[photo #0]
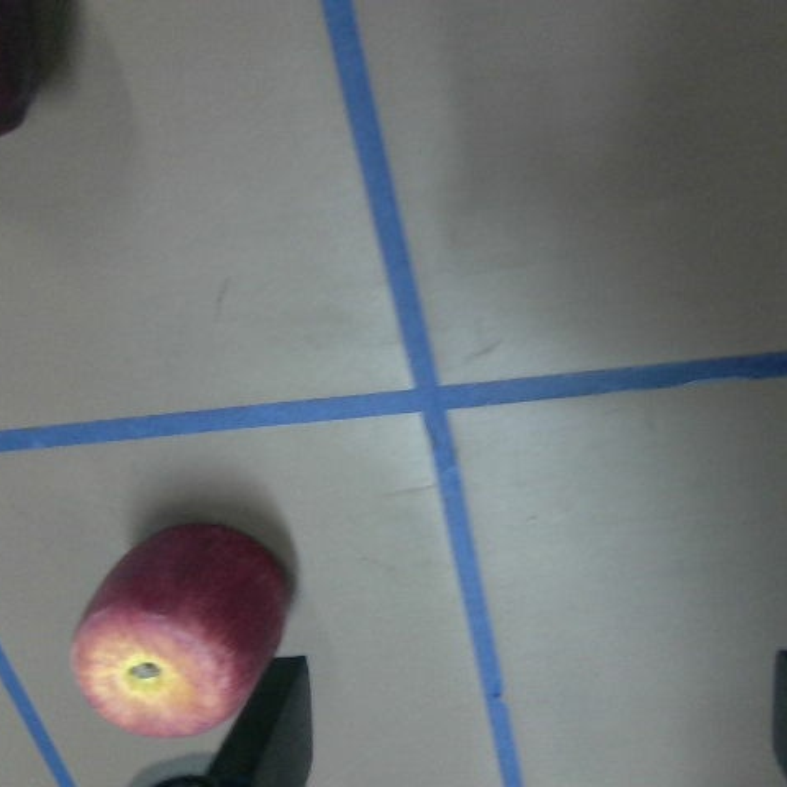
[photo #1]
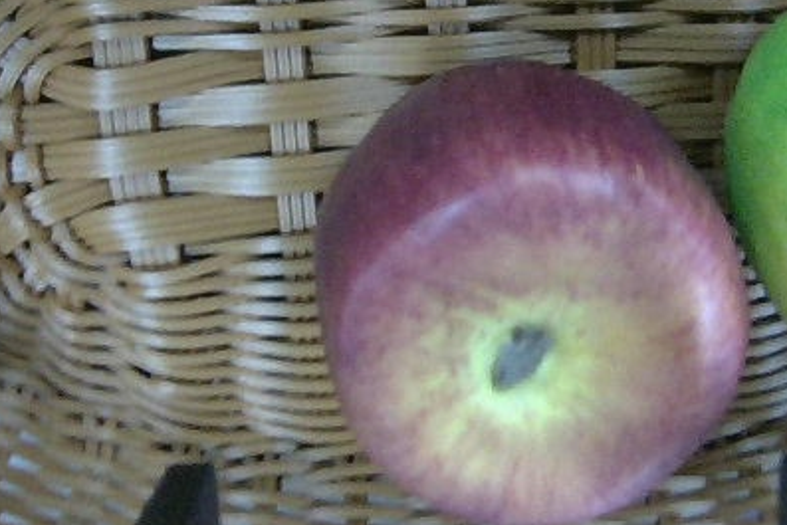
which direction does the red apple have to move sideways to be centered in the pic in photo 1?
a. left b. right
a
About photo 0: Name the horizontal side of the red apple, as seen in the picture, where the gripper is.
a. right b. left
a
